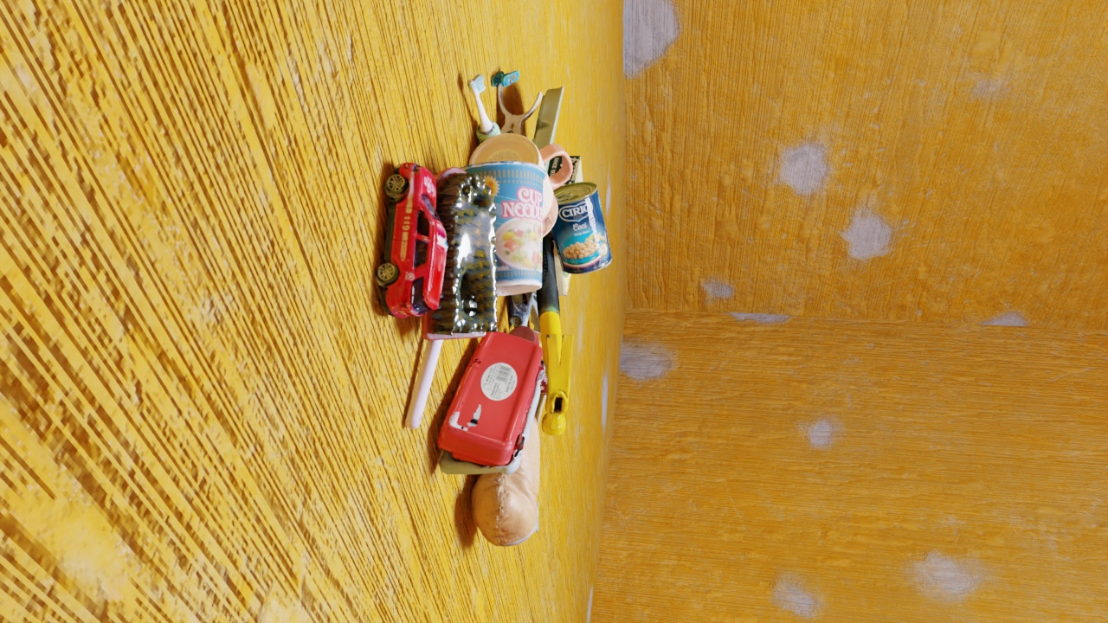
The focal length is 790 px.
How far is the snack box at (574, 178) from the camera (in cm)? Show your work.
Opposite edges: (556, 153), (567, 294)
Actual size across the line of sight ~ 22.6 cm
Size in pixels = sqrt((567 - 556)**2 + (294 - 153)**2) = 141 px
Distance = focal length * actual size / size in pixels = 790 * 22.6 / 141 = 126.6 cm
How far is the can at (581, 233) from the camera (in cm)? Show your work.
Opposite edges: (567, 184), (587, 272)
Actual size across the line of sight ~ 12.6 cm
Size in pixels = sqrt((587 - 567)**2 + (272 - 184)**2) = 90 px
Distance = focal length * actual size / size in pixels = 790 * 12.6 / 90 = 110.6 cm
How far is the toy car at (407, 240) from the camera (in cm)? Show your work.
Opposite edges: (419, 164), (405, 318)
Actual size across the line of sight ~ 12.0 cm
Size in pixels = sqrt((419 - 405)**2 + (318 - 164)**2) = 155 px
Distance = focal length * actual size / size in pixels = 790 * 12.0 / 155 = 61.2 cm
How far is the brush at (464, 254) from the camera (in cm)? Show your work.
Opposite edges: (462, 172), (461, 336)
Actual size across the line of sight ~ 14.0 cm
Size in pixels = sqrt((462 - 461)**2 + (336 - 172)**2) = 164 px
Distance = focal length * actual size / size in pixels = 790 * 14.0 / 164 = 67.4 cm
